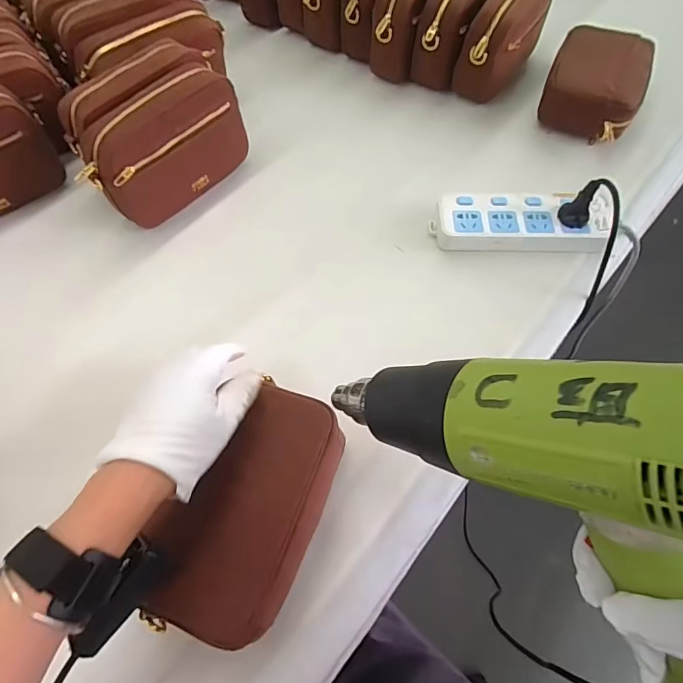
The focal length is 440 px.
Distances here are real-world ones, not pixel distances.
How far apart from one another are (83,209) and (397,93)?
482 millimetres

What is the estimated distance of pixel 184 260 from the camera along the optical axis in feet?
1.796

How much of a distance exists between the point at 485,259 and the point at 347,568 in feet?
1.188

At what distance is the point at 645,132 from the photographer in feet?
2.021

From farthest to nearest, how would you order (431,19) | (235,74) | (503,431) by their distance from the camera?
(235,74) → (431,19) → (503,431)

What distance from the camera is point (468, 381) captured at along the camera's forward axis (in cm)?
23.4

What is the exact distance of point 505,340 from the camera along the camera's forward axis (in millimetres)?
475

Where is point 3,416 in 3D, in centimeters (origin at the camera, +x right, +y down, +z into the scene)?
(-34.0, 7.6, 44.6)

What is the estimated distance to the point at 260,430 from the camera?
36.0 cm

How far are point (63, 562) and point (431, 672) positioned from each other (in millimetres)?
390

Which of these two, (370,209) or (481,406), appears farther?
(370,209)

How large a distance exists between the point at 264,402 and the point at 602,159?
1.844 ft

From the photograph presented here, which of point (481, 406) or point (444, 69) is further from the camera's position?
point (444, 69)

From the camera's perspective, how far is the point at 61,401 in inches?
17.93

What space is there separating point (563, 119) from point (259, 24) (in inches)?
20.84

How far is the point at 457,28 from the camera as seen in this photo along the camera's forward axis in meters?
0.597

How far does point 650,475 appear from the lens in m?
0.163

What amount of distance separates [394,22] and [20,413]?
26.44 inches

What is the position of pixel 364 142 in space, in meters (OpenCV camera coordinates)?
(0.033, -0.285, 0.635)

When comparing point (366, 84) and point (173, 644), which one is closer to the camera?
point (173, 644)

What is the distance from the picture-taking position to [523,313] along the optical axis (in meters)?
0.490

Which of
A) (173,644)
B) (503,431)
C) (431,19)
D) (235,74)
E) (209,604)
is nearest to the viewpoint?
(503,431)

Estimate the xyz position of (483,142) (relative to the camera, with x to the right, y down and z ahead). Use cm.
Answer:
(20.1, -28.2, 62.7)
